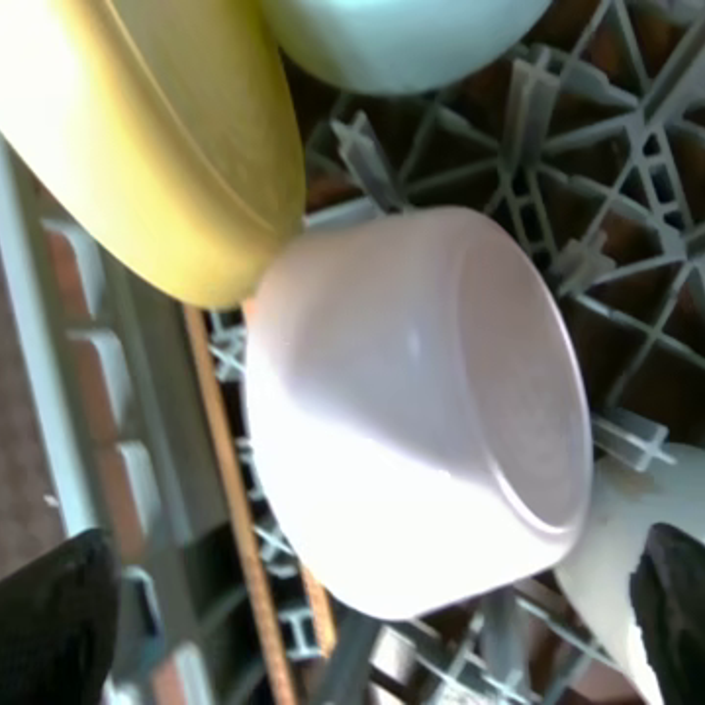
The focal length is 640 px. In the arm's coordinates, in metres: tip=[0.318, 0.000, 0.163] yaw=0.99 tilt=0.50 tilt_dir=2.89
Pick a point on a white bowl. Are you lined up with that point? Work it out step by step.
White bowl: pixel (418, 414)
Where the gripper would land: (402, 518)
Error right in the image ≈ 0.004 m
Error up in the image ≈ 0.023 m
Image right, in the arm's axes = (cos(yaw), sin(yaw)) = (cos(0.99), sin(0.99)) = (0.549, 0.836)
Image up, in the arm's axes = (-sin(yaw), cos(yaw)) = (-0.836, 0.549)
Move = error right × image right + error up × image up = 0.004 × (0.549, 0.836) + 0.023 × (-0.836, 0.549) = (-0.017, 0.016) m
Goal = tip + move = (0.318, 0.000) + (-0.017, 0.016) = (0.301, 0.016) m
Length of the move = √((-0.017)² + 0.016²) = 0.023 m
Lined up (within 0.02 m)? 0.023 ≥ 0.02, so no
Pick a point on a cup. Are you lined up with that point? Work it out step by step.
Cup: pixel (696, 496)
Where the gripper would land: (402, 518)
Error right in the image ≈ 0.074 m
Error up in the image ≈ 0.000 m
Image right, in the arm's axes = (cos(yaw), sin(yaw)) = (cos(0.99), sin(0.99)) = (0.549, 0.836)
Image up, in the arm's axes = (-sin(yaw), cos(yaw)) = (-0.836, 0.549)
Move = error right × image right + error up × image up = 0.074 × (0.549, 0.836) + 0.000 × (-0.836, 0.549) = (0.041, 0.062) m
Goal = tip + move = (0.318, 0.000) + (0.041, 0.062) = (0.359, 0.062) m
Length of the move = √(0.041² + 0.062²) = 0.074 m
Lined up (within 0.02 m)? 0.074 ≥ 0.02, so no
